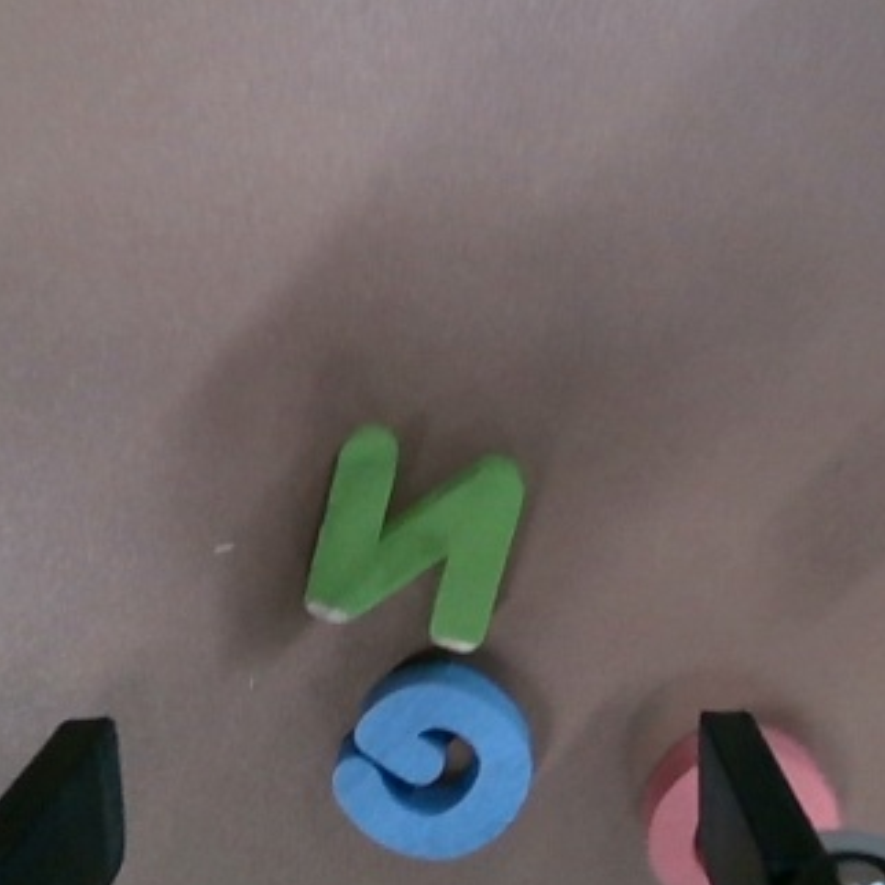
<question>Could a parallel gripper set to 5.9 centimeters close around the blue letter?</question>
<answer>Yes</answer>
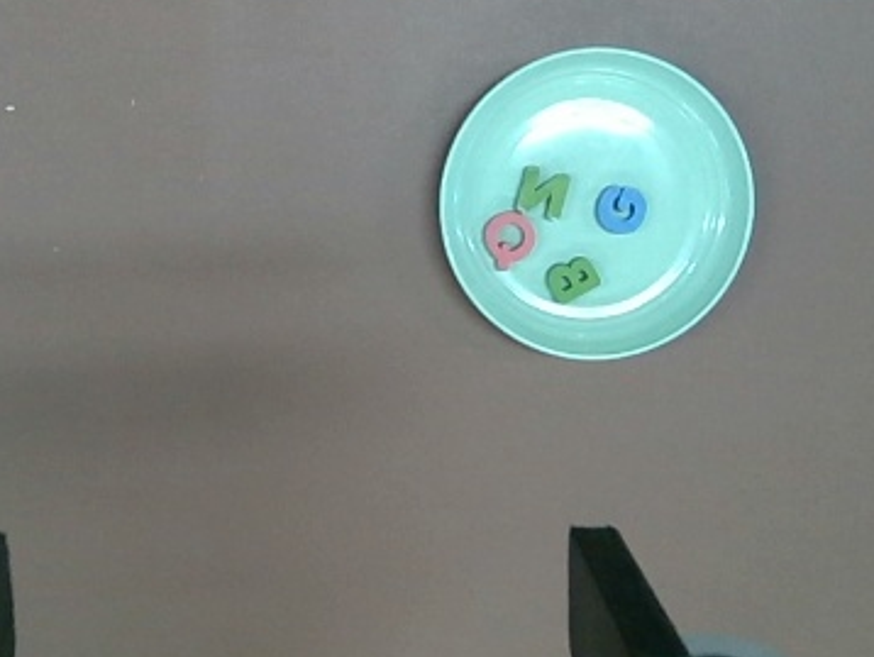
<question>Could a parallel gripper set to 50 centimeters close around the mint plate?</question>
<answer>Yes</answer>
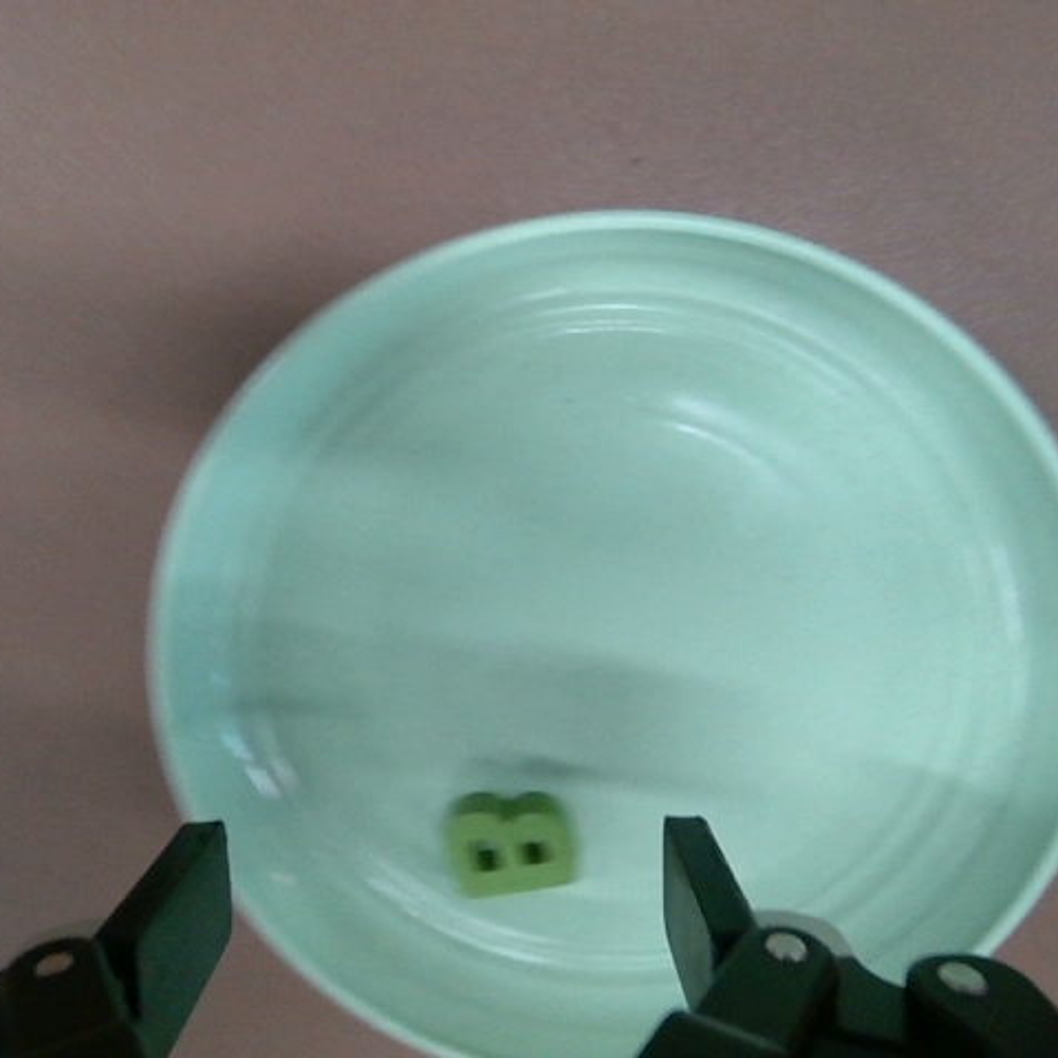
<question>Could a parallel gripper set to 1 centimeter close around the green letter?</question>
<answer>No</answer>
